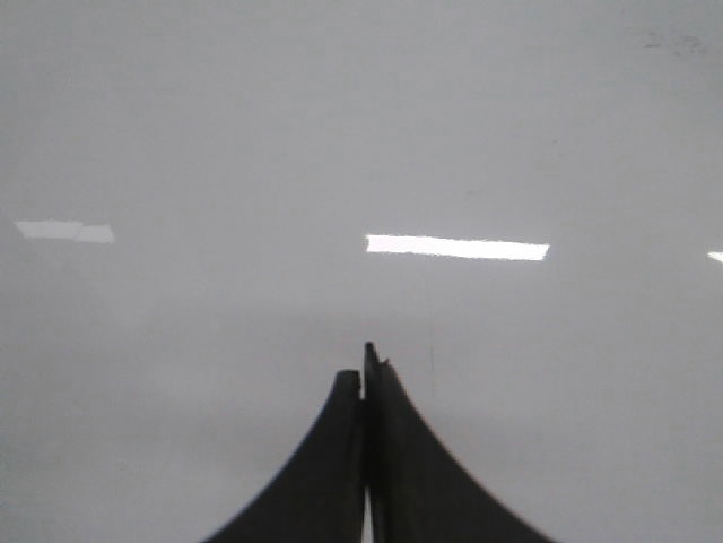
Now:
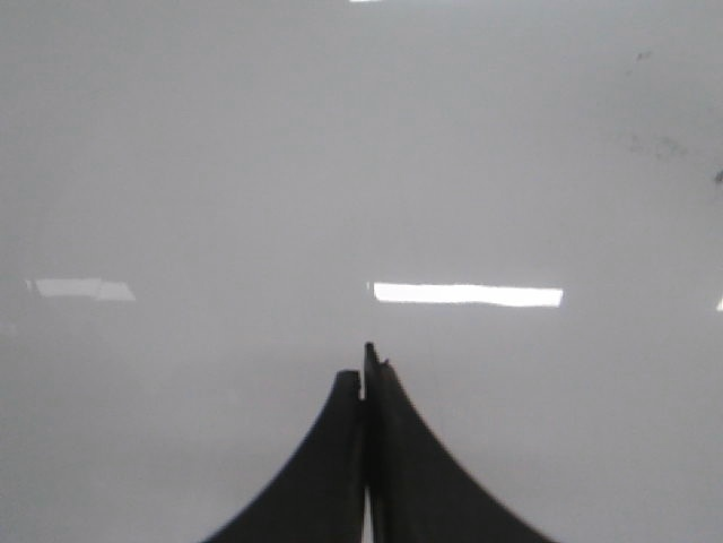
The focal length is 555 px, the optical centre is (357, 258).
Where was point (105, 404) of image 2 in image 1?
[68, 309]
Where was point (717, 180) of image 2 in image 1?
out of view
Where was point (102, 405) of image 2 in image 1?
[64, 310]
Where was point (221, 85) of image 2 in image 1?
out of view
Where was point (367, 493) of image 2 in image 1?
on the gripper
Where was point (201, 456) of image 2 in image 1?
[173, 364]
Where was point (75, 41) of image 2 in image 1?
out of view
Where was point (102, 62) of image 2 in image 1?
out of view
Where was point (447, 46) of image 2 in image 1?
out of view
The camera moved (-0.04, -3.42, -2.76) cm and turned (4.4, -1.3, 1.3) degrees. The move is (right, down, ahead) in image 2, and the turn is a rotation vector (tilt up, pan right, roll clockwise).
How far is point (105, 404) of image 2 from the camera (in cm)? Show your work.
Match in image 1: (68, 309)
Lens distortion: small
Without the rotation = (68, 309) rotated by (-4.4, 1.3, -1.3) degrees = (83, 358)
Parallax in y = 358 − 404 = -46 px
Pixels from centre = 358 − 258 = 100 px
Depth = (focal length × move down − pixels from centre × move ahead) ÷ parallax = (555 × (-3.42) − 100 × (-2.76)) ÷ (-46) = (-1898.1 − (-276)) ÷ (-46) = -1622.1 ÷ (-46) = 35.3 cm
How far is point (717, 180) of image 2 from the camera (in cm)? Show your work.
Match in image 1: out of view, so can't triangulate
Estimated depth ≈ 33.6 cm
